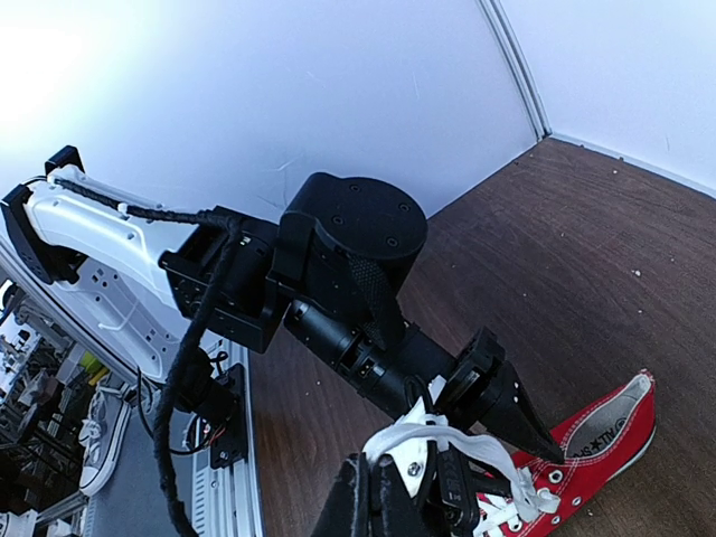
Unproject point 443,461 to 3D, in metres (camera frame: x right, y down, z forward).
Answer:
(0.035, 0.085, 0.148)

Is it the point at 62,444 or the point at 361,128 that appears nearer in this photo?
the point at 361,128

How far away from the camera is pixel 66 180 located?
0.251 m

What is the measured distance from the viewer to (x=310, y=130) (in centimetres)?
60.5

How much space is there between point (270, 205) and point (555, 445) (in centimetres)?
57.1

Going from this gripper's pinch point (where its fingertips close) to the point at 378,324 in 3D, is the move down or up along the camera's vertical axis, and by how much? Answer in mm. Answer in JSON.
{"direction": "up", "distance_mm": 23}

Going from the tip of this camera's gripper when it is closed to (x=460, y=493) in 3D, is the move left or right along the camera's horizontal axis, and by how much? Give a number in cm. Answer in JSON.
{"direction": "right", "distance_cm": 3.8}

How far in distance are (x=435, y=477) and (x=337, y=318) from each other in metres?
0.103

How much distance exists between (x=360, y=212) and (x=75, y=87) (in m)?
0.606

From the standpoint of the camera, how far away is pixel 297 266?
0.650ft

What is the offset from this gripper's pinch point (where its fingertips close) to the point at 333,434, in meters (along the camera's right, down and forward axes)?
(-0.038, 0.150, 0.338)

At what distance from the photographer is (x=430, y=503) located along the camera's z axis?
13.1cm

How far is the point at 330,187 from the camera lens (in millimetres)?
188

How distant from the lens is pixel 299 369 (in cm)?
55.3

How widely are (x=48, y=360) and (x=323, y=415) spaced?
3456mm

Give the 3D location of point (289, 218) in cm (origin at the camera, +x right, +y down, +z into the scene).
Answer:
(-3.5, -2.3, 17.7)

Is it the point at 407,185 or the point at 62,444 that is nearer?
the point at 407,185

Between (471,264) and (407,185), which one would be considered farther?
(407,185)

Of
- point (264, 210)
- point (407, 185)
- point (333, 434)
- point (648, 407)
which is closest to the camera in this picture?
point (648, 407)

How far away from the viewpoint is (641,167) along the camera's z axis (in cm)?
45.8

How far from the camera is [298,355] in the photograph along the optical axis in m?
0.579

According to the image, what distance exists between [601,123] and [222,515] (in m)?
0.828

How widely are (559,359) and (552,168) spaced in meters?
0.367

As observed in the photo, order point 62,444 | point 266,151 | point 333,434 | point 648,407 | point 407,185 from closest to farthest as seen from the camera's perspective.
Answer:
point 648,407 → point 333,434 → point 266,151 → point 407,185 → point 62,444

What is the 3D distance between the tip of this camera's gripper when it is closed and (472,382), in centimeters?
11.8

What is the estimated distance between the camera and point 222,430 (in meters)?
0.518

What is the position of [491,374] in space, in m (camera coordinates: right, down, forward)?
(0.072, 0.060, 0.199)
